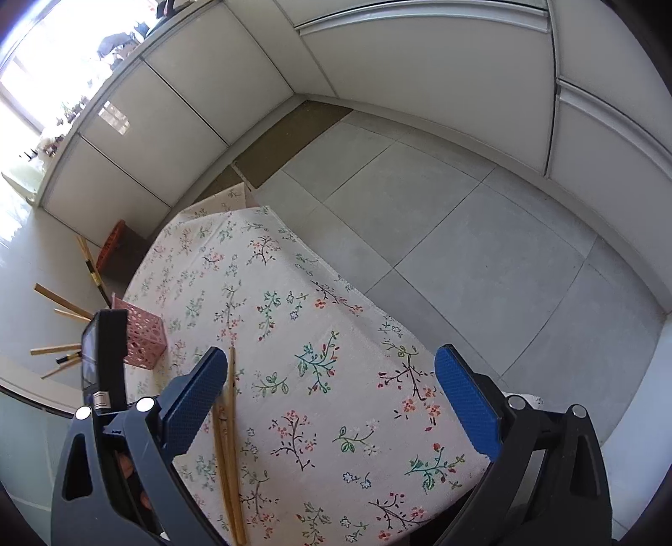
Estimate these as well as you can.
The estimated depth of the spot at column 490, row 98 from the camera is 310 mm.
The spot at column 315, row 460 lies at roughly 175 mm from the camera.
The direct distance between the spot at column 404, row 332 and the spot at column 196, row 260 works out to 331 mm.
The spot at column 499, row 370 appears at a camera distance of 344 mm.
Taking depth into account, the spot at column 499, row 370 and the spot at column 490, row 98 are 473 mm apart.
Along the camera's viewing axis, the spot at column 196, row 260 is 379 mm out.
